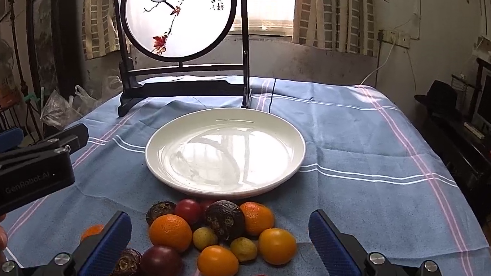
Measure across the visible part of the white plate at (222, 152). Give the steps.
Real size ≈ 24.5 cm
Opposite edges: (145, 153), (304, 153)
Size in pixels = 304 - 145 = 159 px
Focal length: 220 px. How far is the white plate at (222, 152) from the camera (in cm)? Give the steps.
Depth = focal length * real size / size in pixels = 220 * 24.5 / 159 = 33.9 cm
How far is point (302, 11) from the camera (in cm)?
83.9
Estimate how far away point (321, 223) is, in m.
0.094
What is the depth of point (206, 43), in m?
0.506
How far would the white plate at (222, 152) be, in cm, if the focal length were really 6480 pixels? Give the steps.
Depth = focal length * real size / size in pixels = 6480 * 24.5 / 159 = 998.5 cm
